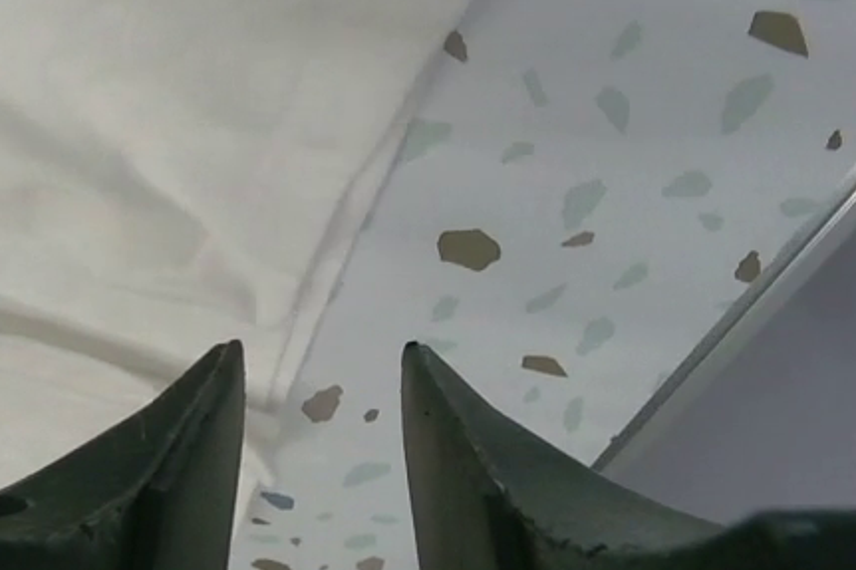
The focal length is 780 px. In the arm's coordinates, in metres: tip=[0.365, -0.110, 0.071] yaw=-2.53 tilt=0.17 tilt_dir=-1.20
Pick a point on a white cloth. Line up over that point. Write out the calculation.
White cloth: pixel (54, 56)
Where the gripper would land: (312, 164)
Gap right in the picture: about -0.058 m
Gap up in the picture: about 0.030 m
Picture right, in the arm's axes = (cos(yaw), sin(yaw)) = (cos(-2.53), sin(-2.53)) = (-0.819, -0.574)
Picture up, in the arm's axes = (-sin(yaw), cos(yaw)) = (0.574, -0.819)
Move = gap right * picture right + gap up * picture up = -0.058 * (-0.819, -0.574) + 0.030 * (0.574, -0.819) = (0.065, 0.009) m
Goal = tip + move = (0.365, -0.110) + (0.065, 0.009) = (0.430, -0.101) m
Distance to move = sqrt(0.065^2 + 0.009^2) = 0.066 m
Lined up before the move (within 0.02 m)? 0.066 >= 0.02, so no
